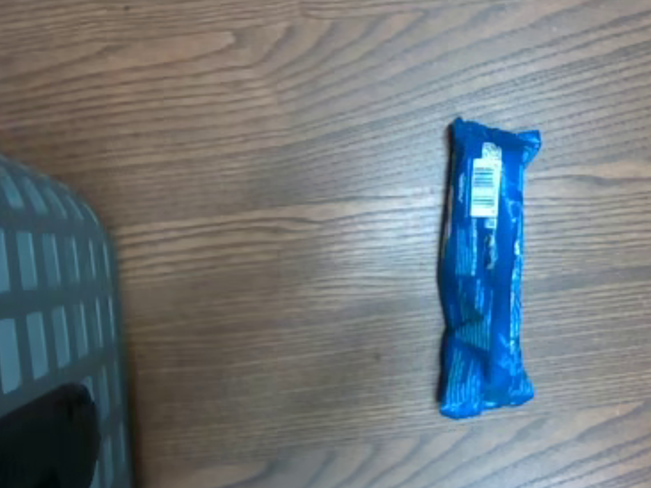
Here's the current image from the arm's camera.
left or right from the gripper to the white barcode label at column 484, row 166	Right
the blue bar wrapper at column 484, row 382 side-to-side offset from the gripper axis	Right: 58mm
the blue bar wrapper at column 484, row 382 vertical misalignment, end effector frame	Down: 185mm
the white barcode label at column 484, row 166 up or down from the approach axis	Down
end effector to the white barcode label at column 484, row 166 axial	274mm
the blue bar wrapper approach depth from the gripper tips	212mm
